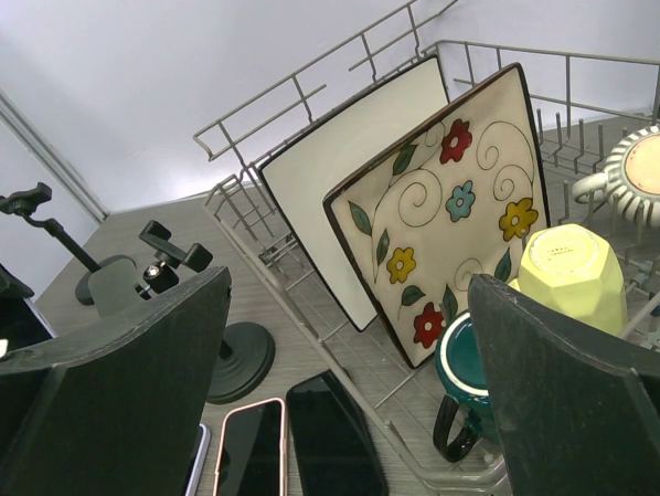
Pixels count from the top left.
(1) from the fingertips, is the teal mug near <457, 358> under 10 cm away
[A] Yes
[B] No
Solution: [B]
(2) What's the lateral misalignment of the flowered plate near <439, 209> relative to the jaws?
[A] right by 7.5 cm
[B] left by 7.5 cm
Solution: [A]
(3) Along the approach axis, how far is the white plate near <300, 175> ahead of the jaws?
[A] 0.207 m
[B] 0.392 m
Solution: [A]
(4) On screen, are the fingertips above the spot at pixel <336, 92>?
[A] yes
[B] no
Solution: [B]
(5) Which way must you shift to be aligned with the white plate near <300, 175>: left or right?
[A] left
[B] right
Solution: [A]
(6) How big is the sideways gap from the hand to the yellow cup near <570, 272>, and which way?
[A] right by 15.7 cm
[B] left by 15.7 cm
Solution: [A]
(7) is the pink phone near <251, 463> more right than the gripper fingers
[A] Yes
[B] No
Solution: [B]
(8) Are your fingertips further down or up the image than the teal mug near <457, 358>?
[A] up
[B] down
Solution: [A]
